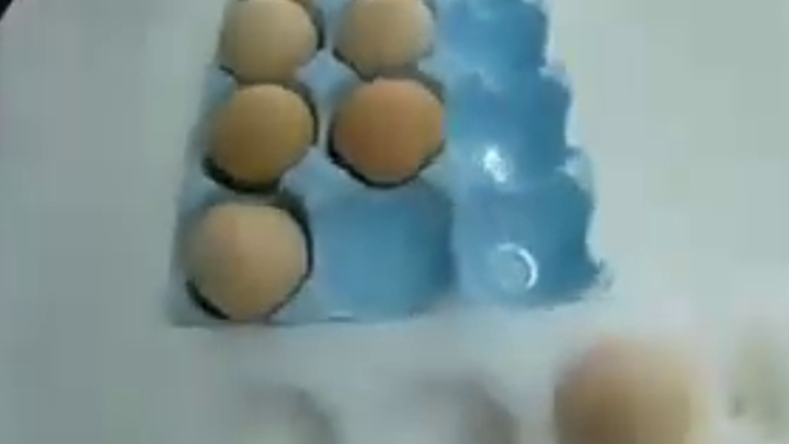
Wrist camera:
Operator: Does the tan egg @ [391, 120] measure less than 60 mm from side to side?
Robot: yes
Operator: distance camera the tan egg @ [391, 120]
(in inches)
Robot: The camera is 7.6 in from the tan egg @ [391, 120].
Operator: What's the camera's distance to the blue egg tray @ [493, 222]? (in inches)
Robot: Estimated at 8.0 in.
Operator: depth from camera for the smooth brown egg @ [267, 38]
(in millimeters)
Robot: Close to 208 mm.
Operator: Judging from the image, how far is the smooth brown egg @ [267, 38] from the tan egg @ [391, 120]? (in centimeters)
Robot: ~6.4 cm
